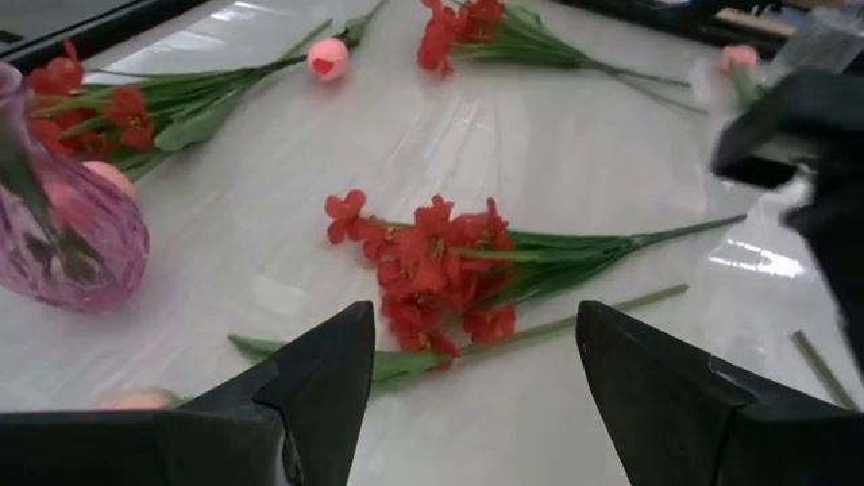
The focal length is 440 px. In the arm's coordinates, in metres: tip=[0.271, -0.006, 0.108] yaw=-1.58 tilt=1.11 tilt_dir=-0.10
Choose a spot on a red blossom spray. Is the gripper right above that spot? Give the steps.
Red blossom spray: at (432, 263)
Where the gripper would land: (416, 461)
Error right in the picture ~ -0.005 m, after correcting for the viewing angle (in raw pixels, the point is right of the landing spot)
Error up in the picture ~ 0.056 m
Picture right, in the arm's axes = (cos(yaw), sin(yaw)) = (cos(-1.58), sin(-1.58)) = (-0.009, -1.000)
Picture up, in the arm's axes = (-sin(yaw), cos(yaw)) = (1.000, -0.009)
Move = error right * picture right + error up * picture up = -0.005 * (-0.009, -1.000) + 0.056 * (1.000, -0.009) = (0.056, 0.004) m
Target = tip + move = (0.271, -0.006) + (0.056, 0.004) = (0.327, -0.002) m
Distance to move = sqrt(0.056**2 + 0.004**2) = 0.056 m
Lined up (within 0.02 m)? 0.056 >= 0.02, so no
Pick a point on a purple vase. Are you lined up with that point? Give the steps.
Purple vase: at (68, 231)
Where the gripper would land: (416, 461)
Error right in the picture ~ -0.154 m
Error up in the picture ~ 0.065 m
Picture right, in the arm's axes = (cos(yaw), sin(yaw)) = (cos(-1.58), sin(-1.58)) = (-0.009, -1.000)
Picture up, in the arm's axes = (-sin(yaw), cos(yaw)) = (1.000, -0.009)
Move = error right * picture right + error up * picture up = -0.154 * (-0.009, -1.000) + 0.065 * (1.000, -0.009) = (0.066, 0.153) m
Target = tip + move = (0.271, -0.006) + (0.066, 0.153) = (0.337, 0.147) m
Distance to move = sqrt(0.066**2 + 0.153**2) = 0.167 m
Lined up (within 0.02 m)? 0.167 >= 0.02, so no
